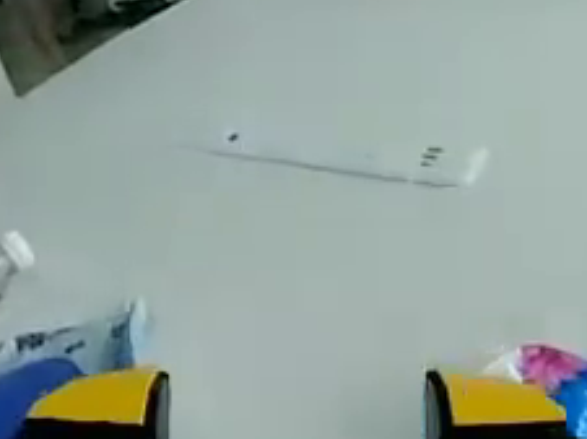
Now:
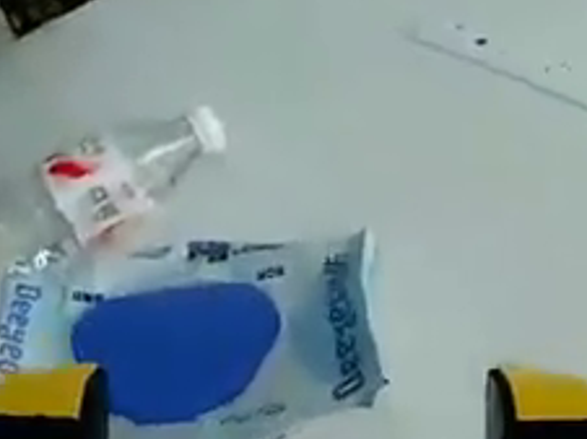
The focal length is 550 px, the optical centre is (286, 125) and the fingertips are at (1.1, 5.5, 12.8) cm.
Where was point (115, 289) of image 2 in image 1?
out of view
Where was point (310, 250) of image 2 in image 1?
[100, 324]
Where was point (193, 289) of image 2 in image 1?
[23, 370]
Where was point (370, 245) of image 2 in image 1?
[141, 310]
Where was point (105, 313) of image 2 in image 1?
out of view
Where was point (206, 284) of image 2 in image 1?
[31, 364]
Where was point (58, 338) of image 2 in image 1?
out of view
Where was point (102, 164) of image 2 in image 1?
out of view
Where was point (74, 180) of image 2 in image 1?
out of view
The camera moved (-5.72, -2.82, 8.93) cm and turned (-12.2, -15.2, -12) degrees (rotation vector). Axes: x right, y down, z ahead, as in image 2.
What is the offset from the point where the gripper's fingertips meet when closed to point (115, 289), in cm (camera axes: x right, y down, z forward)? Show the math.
Match in image 1: out of view, so can't triangulate
Depth ≈ 28.8 cm
Right of the camera ≈ -9.6 cm
Down from the camera ≈ 9.2 cm
Offset = (right, down, depth) - fingertips = (-9.6, 9.2, 28.8) - (1.1, 5.5, 12.8) = (-10.7, 3.7, 16.0) cm
Between the fingers? no
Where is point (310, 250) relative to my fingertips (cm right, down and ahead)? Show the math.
Match in image 1: (100, 324)
Lens distortion: too large to triangulate
Depth ≈ 28.7 cm
Right of the camera ≈ 1.2 cm
Down from the camera ≈ 6.7 cm
Offset = (right, down, depth) - fingertips = (1.2, 6.7, 28.7) - (1.1, 5.5, 12.8) = (0.1, 1.2, 15.9) cm
Between the fingers? no
